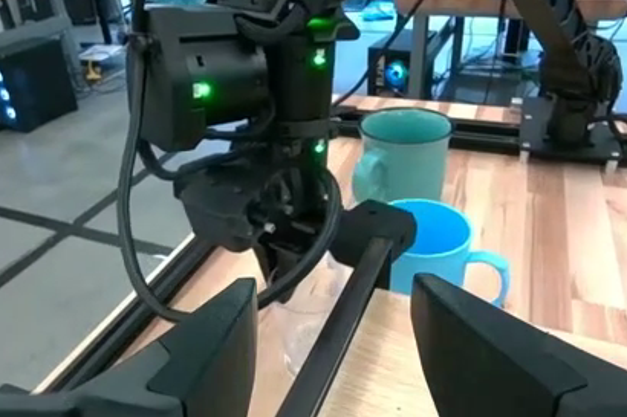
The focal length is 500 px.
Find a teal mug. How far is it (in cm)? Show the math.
Position in the image: (398, 173)
Opposite edges: (362, 151), (444, 162)
Size in pixels = sqrt((444 - 362)**2 + (162 - 151)**2) = 83 px
Actual size ~ 9.5 cm
Distance from the camera = focal length * actual size / size in pixels = 500 * 9.5 / 83 = 57.2 cm
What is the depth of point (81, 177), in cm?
259.7
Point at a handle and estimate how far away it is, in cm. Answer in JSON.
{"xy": [480, 257], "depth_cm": 39.4}
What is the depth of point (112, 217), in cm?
224.8
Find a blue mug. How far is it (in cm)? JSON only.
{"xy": [425, 260], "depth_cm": 37.9}
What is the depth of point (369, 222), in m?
0.320
